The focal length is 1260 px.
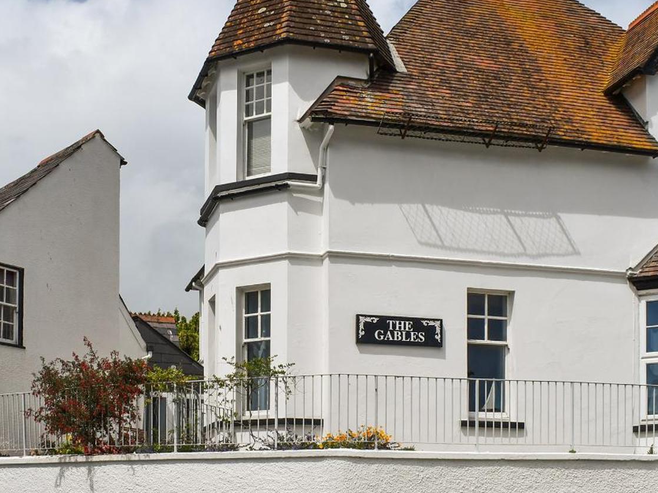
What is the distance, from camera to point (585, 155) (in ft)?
67.8

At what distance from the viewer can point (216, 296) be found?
19935 mm

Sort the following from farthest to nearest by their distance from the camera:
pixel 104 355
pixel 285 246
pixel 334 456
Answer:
pixel 104 355
pixel 285 246
pixel 334 456

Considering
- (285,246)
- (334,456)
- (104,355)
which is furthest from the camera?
(104,355)

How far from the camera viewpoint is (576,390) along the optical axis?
1986cm

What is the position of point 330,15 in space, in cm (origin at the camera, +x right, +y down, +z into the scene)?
(3, -368, 1994)

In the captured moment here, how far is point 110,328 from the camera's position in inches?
926

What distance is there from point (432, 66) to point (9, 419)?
348 inches

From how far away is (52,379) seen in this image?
58.0 feet

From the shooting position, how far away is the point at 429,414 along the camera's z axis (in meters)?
18.8

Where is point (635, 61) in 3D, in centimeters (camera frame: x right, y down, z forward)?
(516, -312, 2131)

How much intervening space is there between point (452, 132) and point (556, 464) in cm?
553

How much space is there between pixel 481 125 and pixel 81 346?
8.26 meters

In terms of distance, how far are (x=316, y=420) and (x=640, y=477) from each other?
4577 millimetres

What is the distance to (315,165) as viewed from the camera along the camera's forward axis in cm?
1953

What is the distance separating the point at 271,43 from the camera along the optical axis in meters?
19.5

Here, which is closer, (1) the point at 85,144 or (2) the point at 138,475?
(2) the point at 138,475

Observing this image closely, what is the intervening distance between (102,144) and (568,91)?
872 centimetres

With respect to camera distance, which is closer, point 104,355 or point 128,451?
point 128,451

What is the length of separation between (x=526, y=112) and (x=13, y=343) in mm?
9291

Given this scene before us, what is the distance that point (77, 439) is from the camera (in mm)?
17389

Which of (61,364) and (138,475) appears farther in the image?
(61,364)

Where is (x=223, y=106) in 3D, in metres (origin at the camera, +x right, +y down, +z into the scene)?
(-1.69, -2.25, 20.13)
